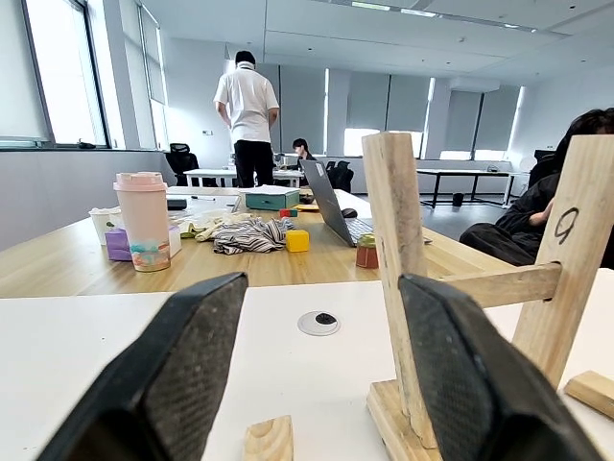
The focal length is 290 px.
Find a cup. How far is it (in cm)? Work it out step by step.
Location: (141, 191)
Endpoints: (139, 173), (144, 271)
Span in pixels = sqrt((144 - 139)^2 + (271 - 173)^2) = 98 px
Actual span ≈ 16.6 cm
Depth = focal length * actual span / span in pixels = 290 * 16.6 / 98 = 49.1 cm
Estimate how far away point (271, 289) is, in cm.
44.5
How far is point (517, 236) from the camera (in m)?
1.071
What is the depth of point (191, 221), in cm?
75.0
